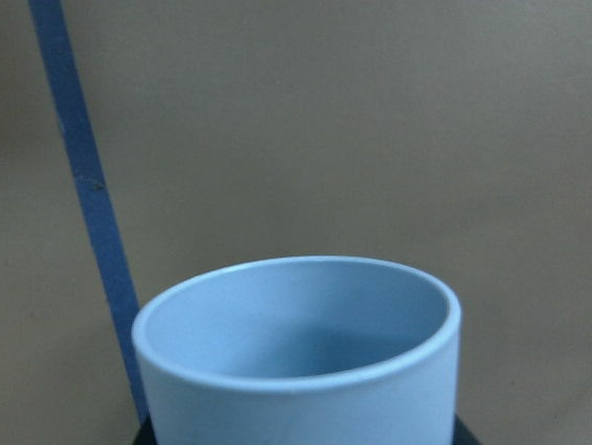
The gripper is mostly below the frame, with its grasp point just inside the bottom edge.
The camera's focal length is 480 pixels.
Question: Distance of the pale blue cup near <301, 385> from the lens? Measure in mm. Just the number.
Answer: 96

